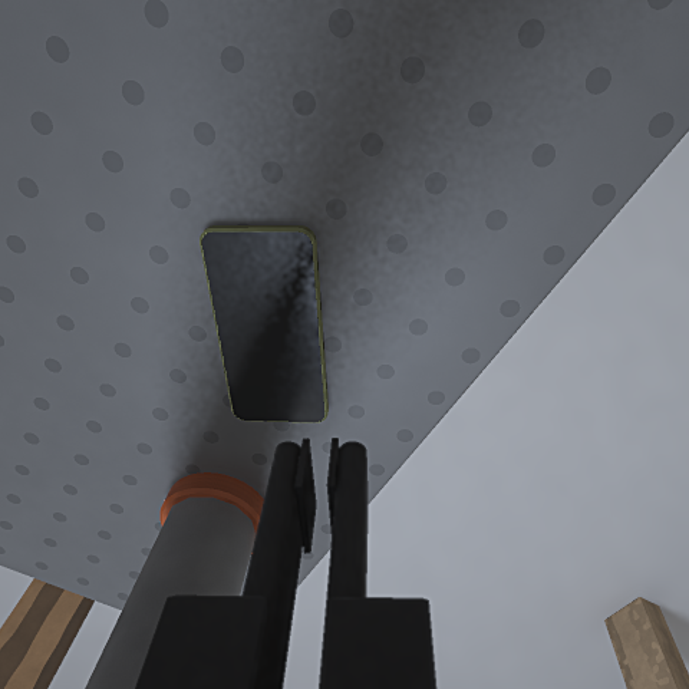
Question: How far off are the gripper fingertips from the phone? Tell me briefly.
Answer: Distance from the fingertips to the phone: 9.0 inches.

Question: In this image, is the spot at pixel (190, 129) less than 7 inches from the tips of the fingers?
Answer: no

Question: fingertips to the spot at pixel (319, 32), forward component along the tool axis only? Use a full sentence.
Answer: The spot at pixel (319, 32) lies ahead of the gripper tips, along the gripper axis, by 8.6 inches.

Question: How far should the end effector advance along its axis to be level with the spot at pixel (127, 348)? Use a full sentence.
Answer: Along the gripper's pointing direction, the spot at pixel (127, 348) lies ahead of the fingertips by 8.7 inches.

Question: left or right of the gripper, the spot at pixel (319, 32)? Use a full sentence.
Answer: Compared with the jaws, the spot at pixel (319, 32) is off to the left.

